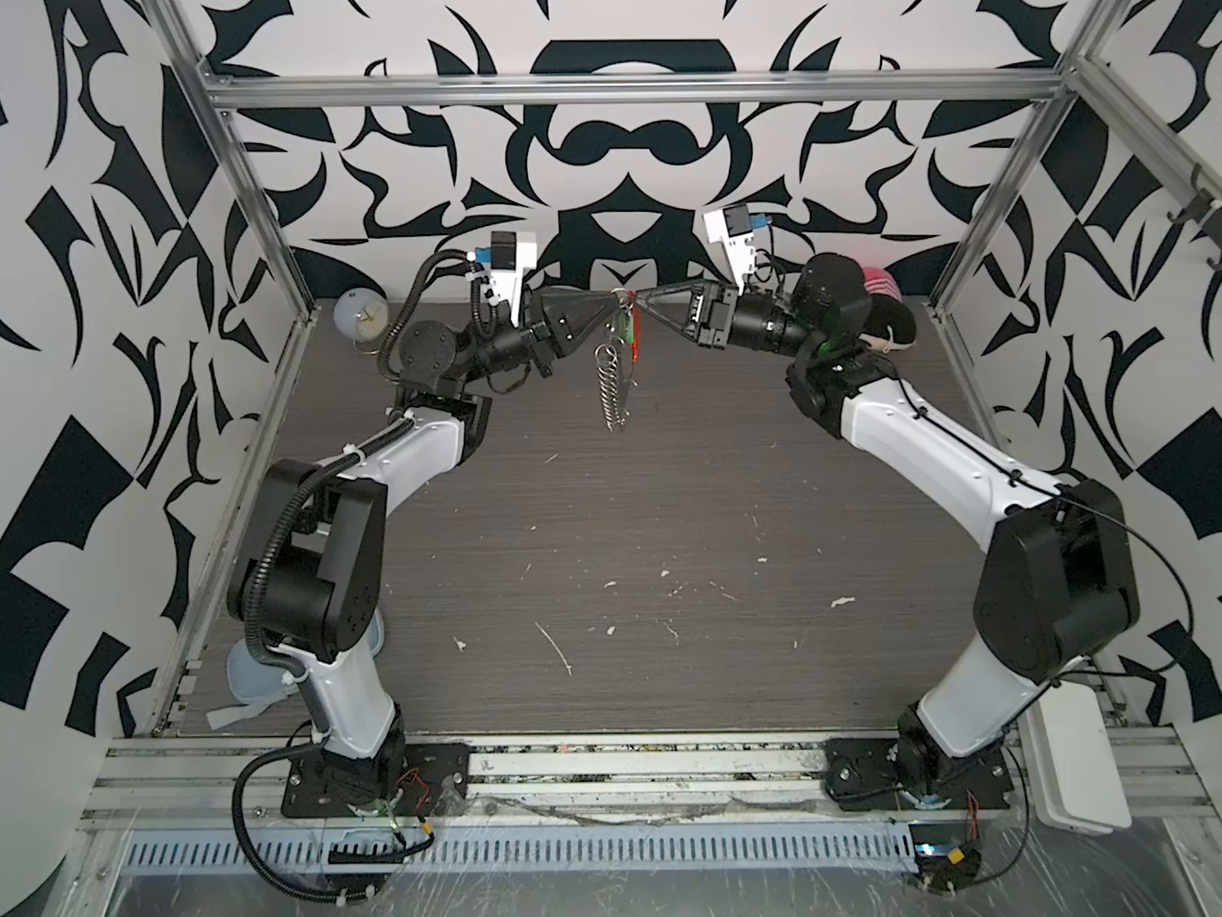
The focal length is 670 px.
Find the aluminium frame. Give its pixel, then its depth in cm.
(232, 89), 95.1 cm
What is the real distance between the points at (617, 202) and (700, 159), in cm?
15.2
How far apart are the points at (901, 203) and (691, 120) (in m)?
0.400
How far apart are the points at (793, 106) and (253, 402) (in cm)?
100.2
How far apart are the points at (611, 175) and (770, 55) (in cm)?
29.1
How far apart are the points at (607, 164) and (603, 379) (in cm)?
48.3
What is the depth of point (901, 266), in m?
1.245
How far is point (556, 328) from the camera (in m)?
0.716
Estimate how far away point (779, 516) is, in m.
0.972
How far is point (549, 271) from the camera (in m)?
1.246
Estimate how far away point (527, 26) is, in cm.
90.7
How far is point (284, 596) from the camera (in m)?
0.487
